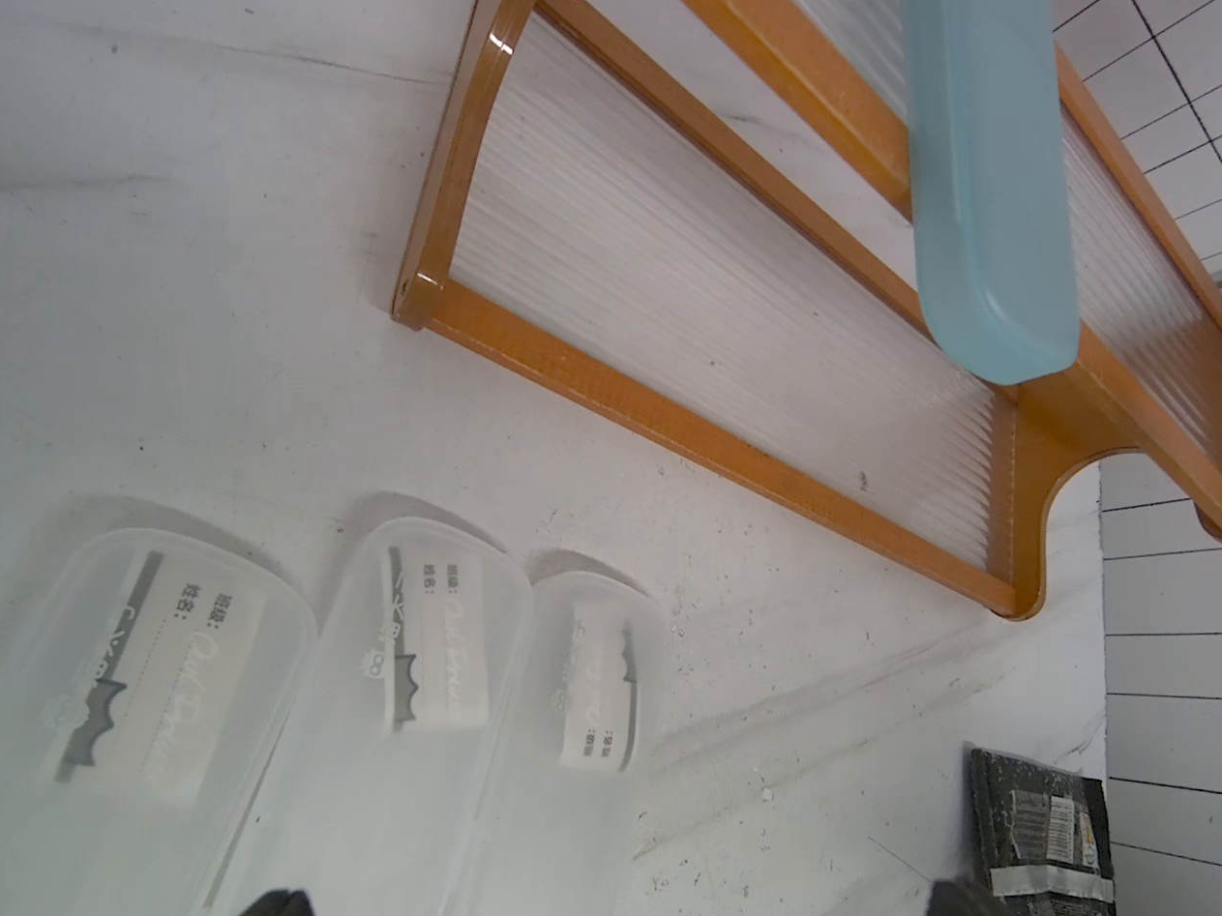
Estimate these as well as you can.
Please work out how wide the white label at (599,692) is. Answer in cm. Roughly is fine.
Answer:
3 centimetres
